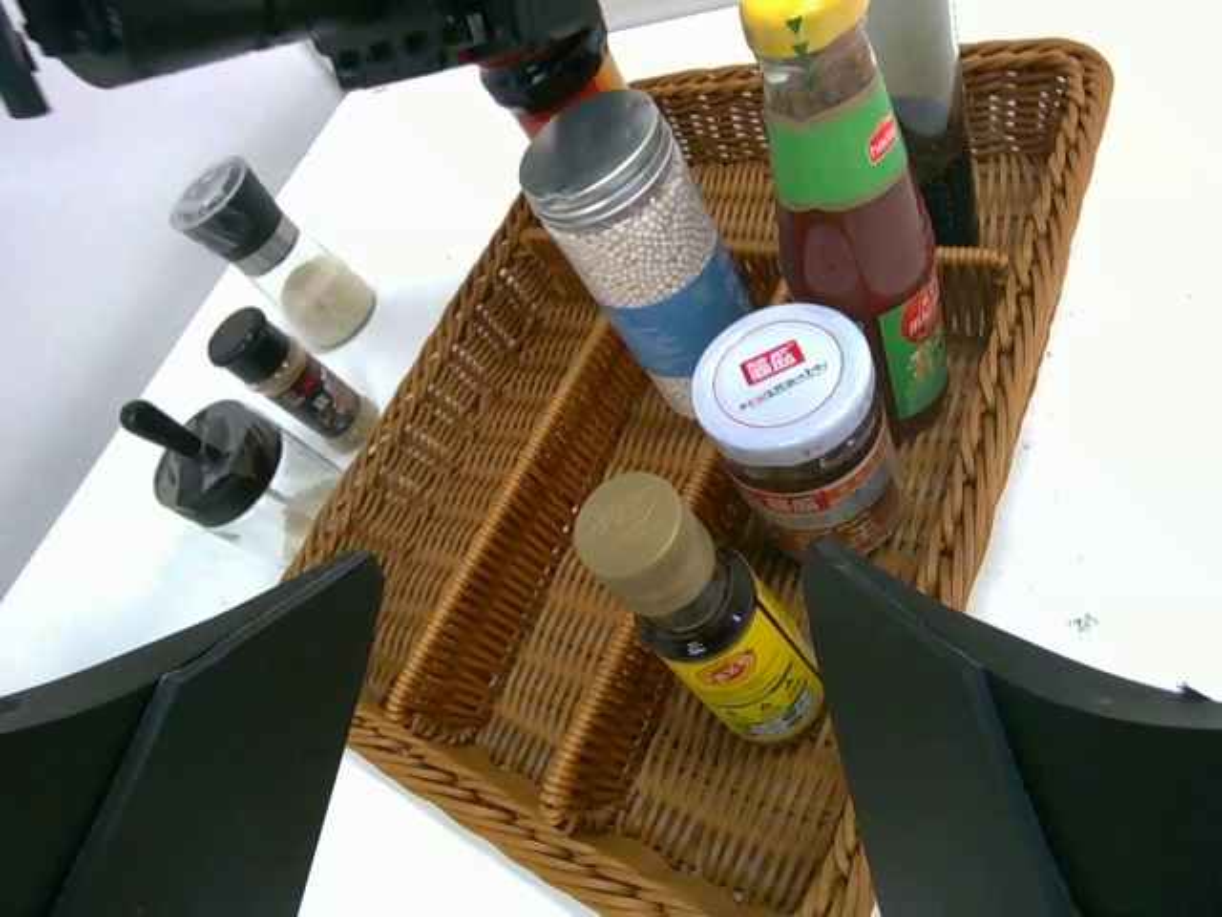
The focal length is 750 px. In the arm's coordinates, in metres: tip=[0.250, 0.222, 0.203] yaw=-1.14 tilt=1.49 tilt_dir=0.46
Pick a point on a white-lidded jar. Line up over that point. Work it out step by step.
White-lidded jar: pixel (787, 402)
Spot straight below the gripper: (740, 699)
Gap right in the image: about 0.032 m
Gap up in the image: about 0.087 m
Image right, in the arm's axes = (cos(yaw), sin(yaw)) = (cos(-1.14), sin(-1.14)) = (0.418, -0.909)
Image up, in the arm's axes = (-sin(yaw), cos(yaw)) = (0.909, 0.418)
Move = gap right * image right + gap up * image up = 0.032 * (0.418, -0.909) + 0.087 * (0.909, 0.418) = (0.092, 0.007) m
New position = tip + move = (0.250, 0.222) + (0.092, 0.007) = (0.342, 0.229) m
Distance to move = sqrt(0.092^2 + 0.007^2) = 0.092 m
Lined up already (within 0.02 m)? 0.092 >= 0.02, so no
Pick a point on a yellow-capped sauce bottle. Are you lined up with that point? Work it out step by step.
Yellow-capped sauce bottle: pixel (707, 612)
Spot straight below the gripper: (740, 699)
Gap right in the image: about 0.005 m, ignoring height (the point only appears left of the landing spot because of the viewpoint)
Gap up in the image: about 0.012 m
Image right, in the arm's axes = (cos(yaw), sin(yaw)) = (cos(-1.14), sin(-1.14)) = (0.418, -0.909)
Image up, in the arm's axes = (-sin(yaw), cos(yaw)) = (0.909, 0.418)
Move = gap right * image right + gap up * image up = 0.005 * (0.418, -0.909) + 0.012 * (0.909, 0.418) = (0.013, 0.000) m
New position = tip + move = (0.250, 0.222) + (0.013, 0.000) = (0.263, 0.222) m
Distance to move = sqrt(0.013^2 + 0.000^2) = 0.013 m
Lined up (within 0.02 m)? 0.013 < 0.02, so yes
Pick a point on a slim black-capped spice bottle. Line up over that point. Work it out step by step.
Slim black-capped spice bottle: pixel (249, 344)
Spot straight below the gripper: (740, 699)
Gap right in the image: about -0.252 m
Gap up in the image: about 0.228 m
Image right, in the arm's axes = (cos(yaw), sin(yaw)) = (cos(-1.14), sin(-1.14)) = (0.418, -0.909)
Image up, in the arm's axes = (-sin(yaw), cos(yaw)) = (0.909, 0.418)
Move = gap right * image right + gap up * image up = -0.252 * (0.418, -0.909) + 0.228 * (0.909, 0.418) = (0.102, 0.324) m
New position = tip + move = (0.250, 0.222) + (0.102, 0.324) = (0.352, 0.546) m
Distance to move = sqrt(0.102^2 + 0.324^2) = 0.340 m
Lined up already (within 0.02 m)? 0.340 >= 0.02, so no
